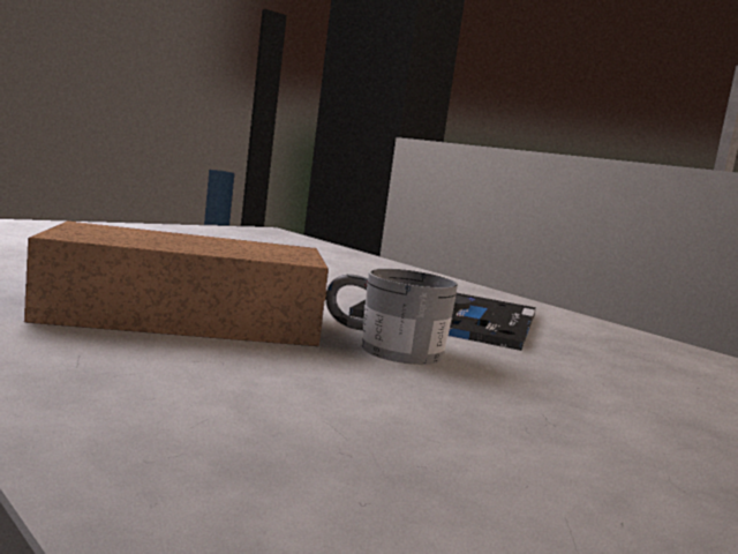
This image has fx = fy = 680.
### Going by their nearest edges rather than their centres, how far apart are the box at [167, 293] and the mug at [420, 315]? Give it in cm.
0.4

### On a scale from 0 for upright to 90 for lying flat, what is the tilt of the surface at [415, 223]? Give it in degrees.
0

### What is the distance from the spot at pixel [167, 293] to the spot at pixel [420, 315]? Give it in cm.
19.8

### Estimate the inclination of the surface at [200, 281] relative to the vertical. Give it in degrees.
0

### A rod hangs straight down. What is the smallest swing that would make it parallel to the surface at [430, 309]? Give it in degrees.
2

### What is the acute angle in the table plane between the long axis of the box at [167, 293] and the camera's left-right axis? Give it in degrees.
9

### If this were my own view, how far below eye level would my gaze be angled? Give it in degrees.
10

